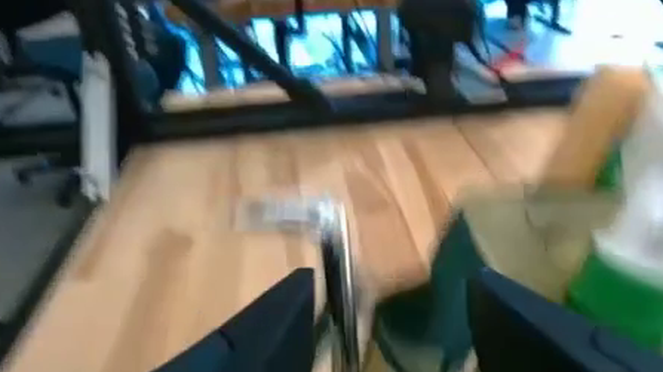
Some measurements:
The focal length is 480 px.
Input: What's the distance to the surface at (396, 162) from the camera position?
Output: 498 mm
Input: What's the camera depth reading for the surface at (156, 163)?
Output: 536 mm
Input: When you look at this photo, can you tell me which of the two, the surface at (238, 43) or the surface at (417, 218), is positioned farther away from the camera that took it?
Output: the surface at (238, 43)
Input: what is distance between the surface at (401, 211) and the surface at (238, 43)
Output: 264 mm
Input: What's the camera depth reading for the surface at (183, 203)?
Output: 454 mm
